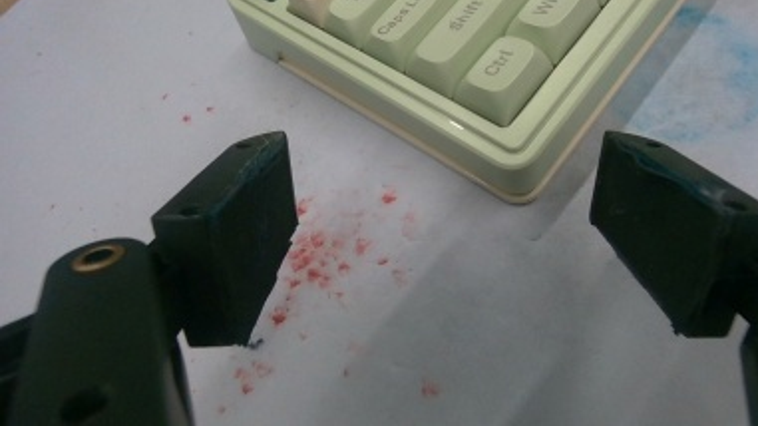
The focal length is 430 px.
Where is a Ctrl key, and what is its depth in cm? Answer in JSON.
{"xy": [510, 70], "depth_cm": 11.2}
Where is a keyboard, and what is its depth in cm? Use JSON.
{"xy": [478, 44], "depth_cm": 12.1}
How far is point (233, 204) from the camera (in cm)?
7.7
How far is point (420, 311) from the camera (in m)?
0.121
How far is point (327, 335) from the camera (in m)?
0.126
